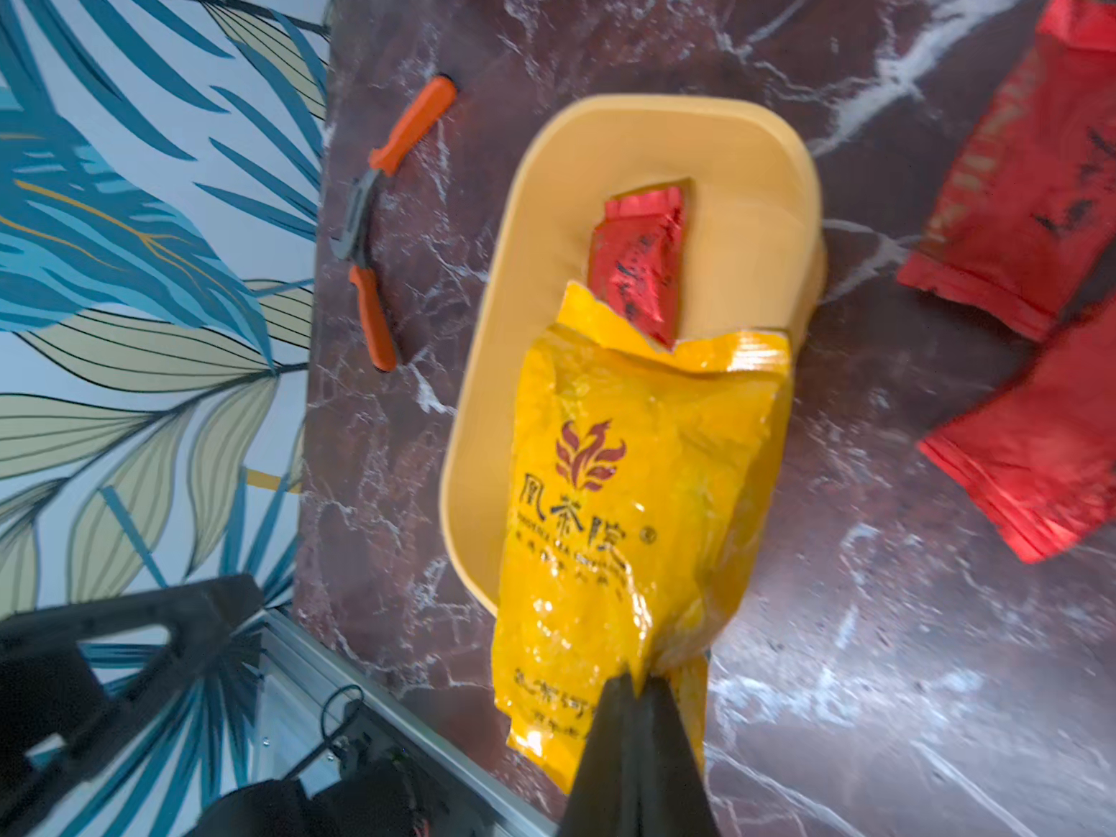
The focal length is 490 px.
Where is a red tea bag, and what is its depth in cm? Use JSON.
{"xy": [636, 241], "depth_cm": 25.2}
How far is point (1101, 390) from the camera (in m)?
0.159
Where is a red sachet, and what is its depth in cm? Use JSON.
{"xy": [1096, 106], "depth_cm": 16.0}
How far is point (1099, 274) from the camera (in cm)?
17.9
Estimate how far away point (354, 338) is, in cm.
47.5
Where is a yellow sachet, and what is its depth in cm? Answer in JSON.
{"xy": [651, 433], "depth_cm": 8.6}
